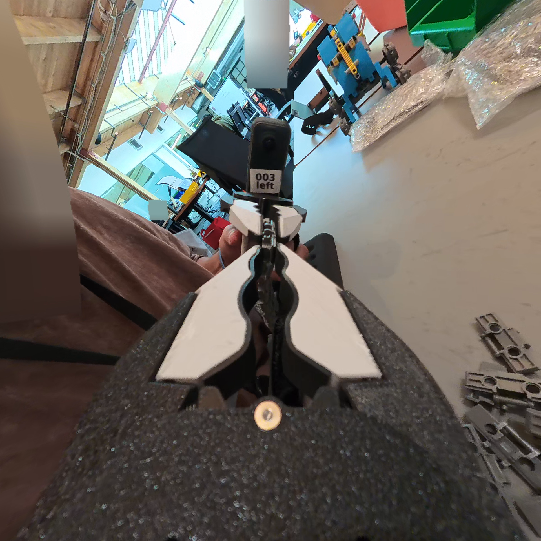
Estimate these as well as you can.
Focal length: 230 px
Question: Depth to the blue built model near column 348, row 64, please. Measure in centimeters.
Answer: 40.1 centimeters

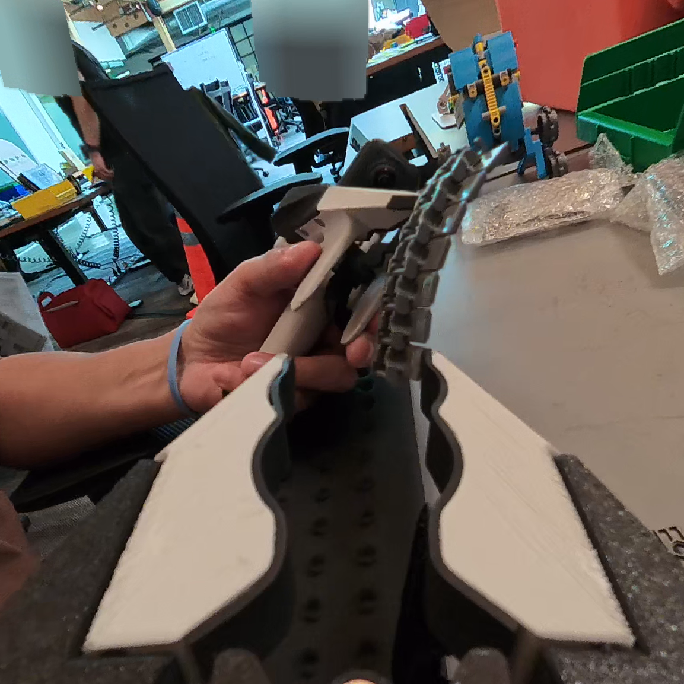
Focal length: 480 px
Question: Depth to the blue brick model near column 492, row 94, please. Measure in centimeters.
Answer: 51.7 centimeters

